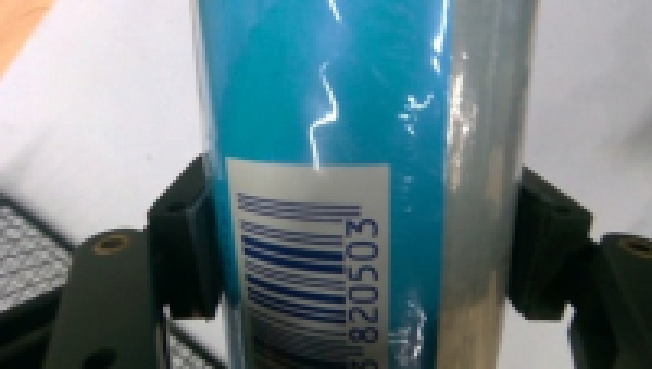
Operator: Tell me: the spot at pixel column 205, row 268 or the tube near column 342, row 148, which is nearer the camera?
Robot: The tube near column 342, row 148
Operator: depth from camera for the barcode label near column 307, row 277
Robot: Around 0.067 m
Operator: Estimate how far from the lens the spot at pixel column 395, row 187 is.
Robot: Around 0.062 m
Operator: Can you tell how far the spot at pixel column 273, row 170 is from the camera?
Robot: Around 0.064 m
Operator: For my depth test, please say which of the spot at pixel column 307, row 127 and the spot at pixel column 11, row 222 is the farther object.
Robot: The spot at pixel column 11, row 222
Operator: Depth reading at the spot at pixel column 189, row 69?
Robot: Around 0.277 m
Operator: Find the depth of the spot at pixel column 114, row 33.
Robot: Around 0.277 m
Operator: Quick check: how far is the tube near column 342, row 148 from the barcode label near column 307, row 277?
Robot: Around 0.024 m
